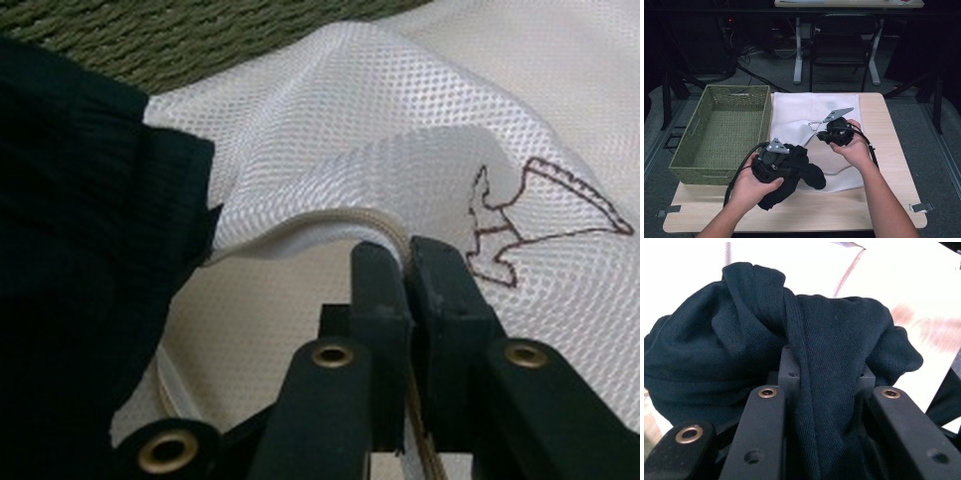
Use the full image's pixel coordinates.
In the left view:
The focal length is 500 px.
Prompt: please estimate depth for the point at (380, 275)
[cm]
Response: Approximately 9.4 centimeters.

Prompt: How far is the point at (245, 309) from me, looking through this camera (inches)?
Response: Somewhere near 9.5 inches.

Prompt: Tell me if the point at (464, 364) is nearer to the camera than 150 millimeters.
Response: Yep

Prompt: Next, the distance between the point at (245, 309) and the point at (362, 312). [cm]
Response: Around 16.9 centimeters, point to point.

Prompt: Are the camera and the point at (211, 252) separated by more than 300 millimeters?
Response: Nope

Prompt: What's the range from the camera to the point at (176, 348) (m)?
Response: 0.234 meters, roughly.

